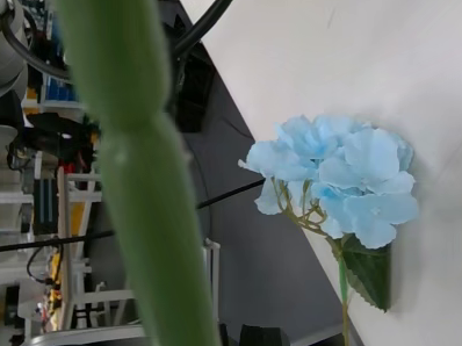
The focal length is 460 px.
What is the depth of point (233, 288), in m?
2.274
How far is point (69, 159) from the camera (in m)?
4.580
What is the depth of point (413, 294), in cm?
31.2
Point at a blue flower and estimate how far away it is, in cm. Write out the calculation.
Position in the image: (373, 222)
Edges: (352, 222), (413, 219)
Span in pixels = √((413 − 352)² + (222 − 219)²) = 61 px
True span ≈ 3.6 cm
Depth = focal length × true span ÷ span in pixels = 460 × 3.6 ÷ 61 = 27.1 cm
